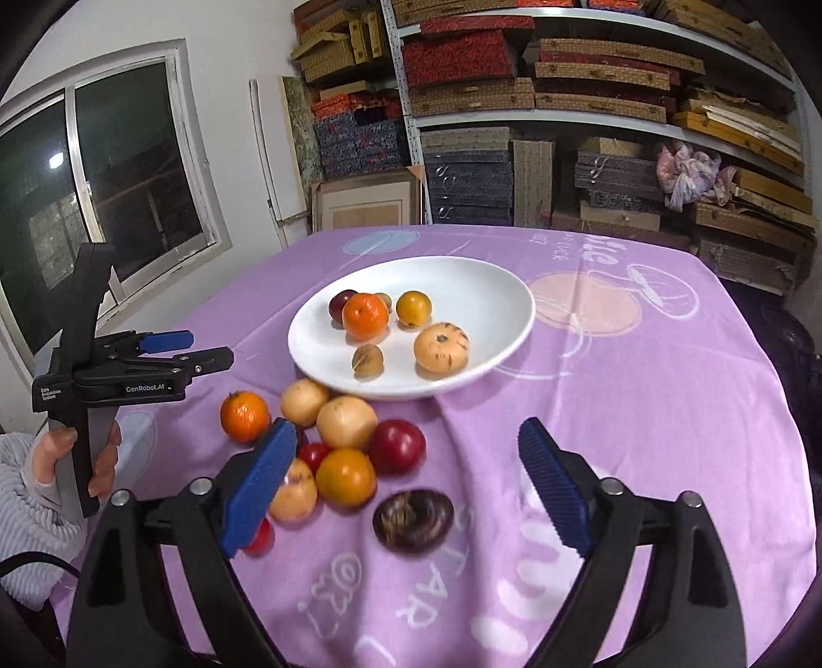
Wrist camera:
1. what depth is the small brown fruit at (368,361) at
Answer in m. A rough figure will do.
Around 0.27 m.
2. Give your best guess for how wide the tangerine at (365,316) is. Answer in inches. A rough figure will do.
About 2 in.
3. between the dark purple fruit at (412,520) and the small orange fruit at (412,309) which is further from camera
That would be the small orange fruit.
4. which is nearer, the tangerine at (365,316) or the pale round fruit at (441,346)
Pretty sure it's the pale round fruit.
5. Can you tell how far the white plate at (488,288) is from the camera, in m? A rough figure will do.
That's 0.36 m.
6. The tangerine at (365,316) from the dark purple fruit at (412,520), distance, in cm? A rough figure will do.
That's roughly 21 cm.
